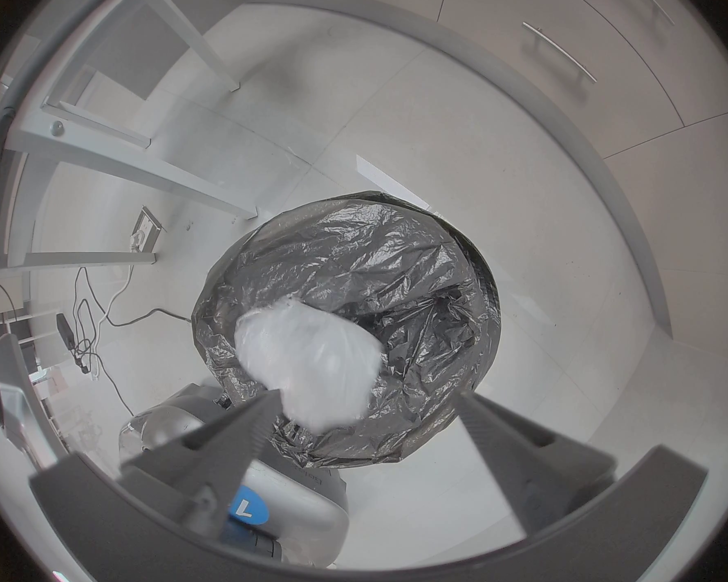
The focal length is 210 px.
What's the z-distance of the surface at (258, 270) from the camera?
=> Close to 14.6 cm.
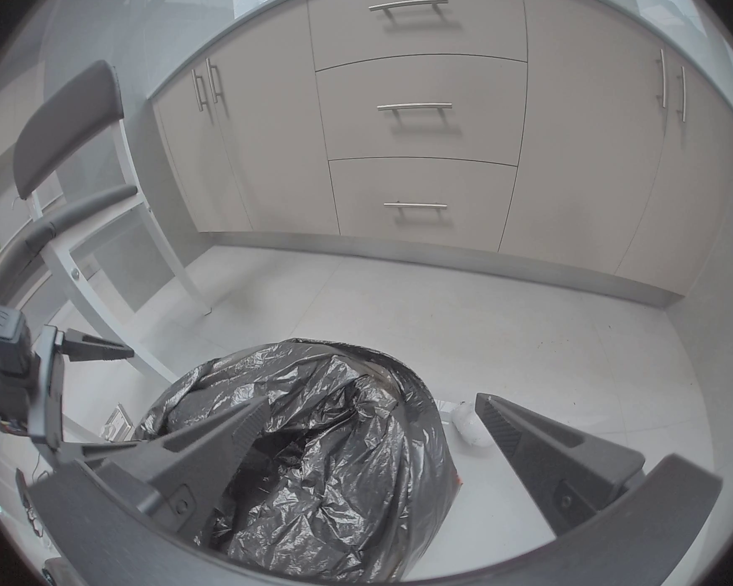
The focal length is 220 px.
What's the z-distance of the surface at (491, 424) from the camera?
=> Close to 7.6 cm.
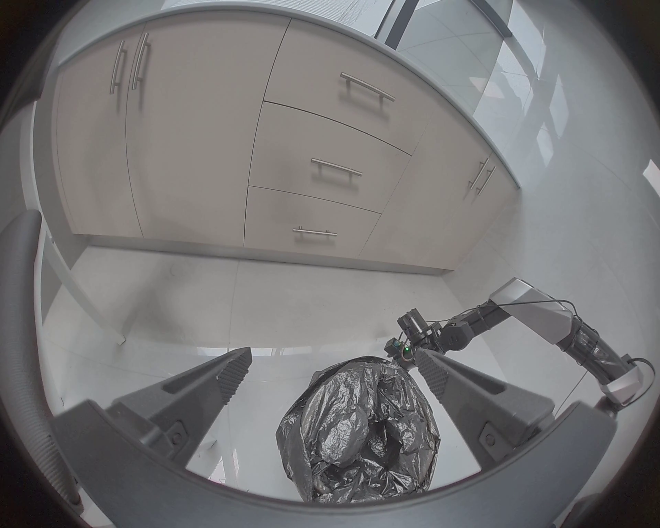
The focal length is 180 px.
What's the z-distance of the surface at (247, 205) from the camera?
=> Close to 48.7 cm.
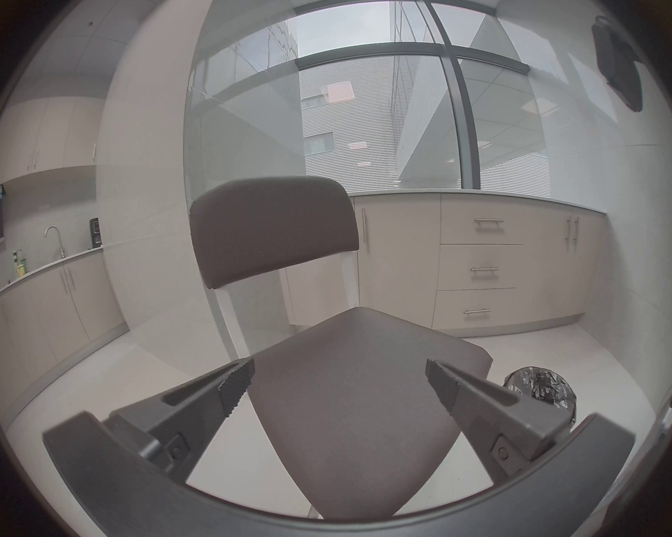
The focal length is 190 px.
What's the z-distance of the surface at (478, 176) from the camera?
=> Close to 95.8 cm.
